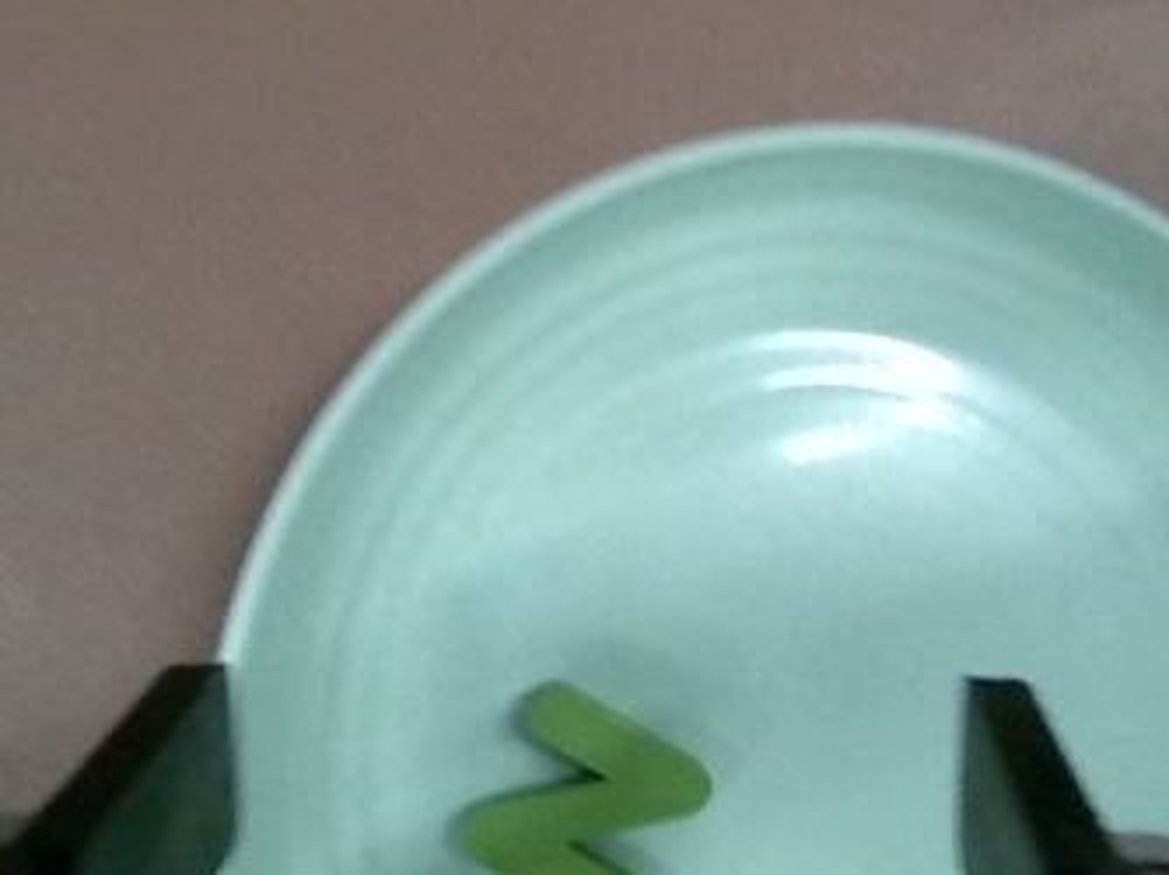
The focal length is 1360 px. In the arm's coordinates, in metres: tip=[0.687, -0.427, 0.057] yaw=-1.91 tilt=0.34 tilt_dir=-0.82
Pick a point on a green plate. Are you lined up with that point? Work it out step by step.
Green plate: pixel (817, 425)
Where the gripper would land: (567, 702)
Offset right in the image ≈ 0.042 m
Offset up in the image ≈ 0.042 m
Image right, in the arm's axes = (cos(yaw), sin(yaw)) = (cos(-1.91), sin(-1.91)) = (-0.333, -0.943)
Image up, in the arm's axes = (-sin(yaw), cos(yaw)) = (0.943, -0.333)
Move = offset right × image right + offset up × image up = 0.042 × (-0.333, -0.943) + 0.042 × (0.943, -0.333) = (0.026, -0.054) m
Goal = tip + move = (0.687, -0.427) + (0.026, -0.054) = (0.713, -0.481) m
Distance to move = √(0.026² + (-0.054)²) = 0.060 m
Lined up (within 0.02 m)? 0.060 ≥ 0.02, so no
